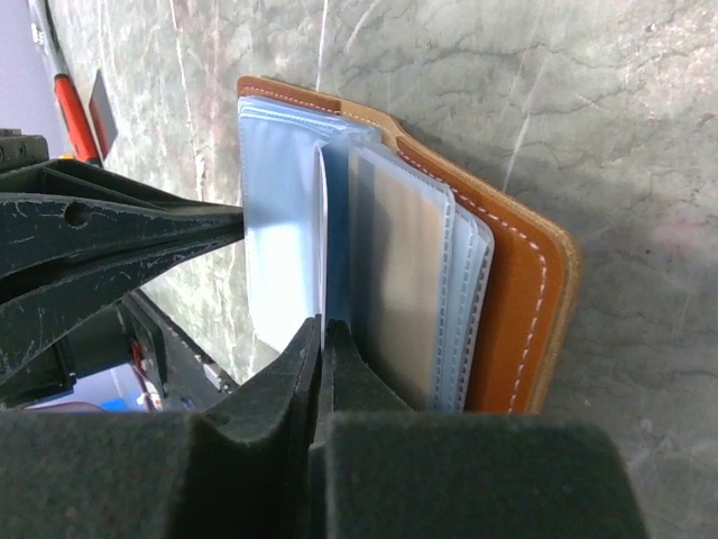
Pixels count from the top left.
> Straight-line distance, the point at (287, 142) to the point at (702, 102), in mm?
Approx. 110 mm.
> Determine the additional camera distance of the point at (398, 382) over the point at (625, 102). [mm]
Approx. 40 mm.
> Which is nearer to us in this shot, the point at (702, 102) or the point at (206, 38)?
The point at (702, 102).
> Who's closer to the camera, the point at (609, 314) or the point at (287, 142)?
The point at (609, 314).
> For this image, determine the depth of the point at (72, 185). [mm]
Approx. 174 mm.
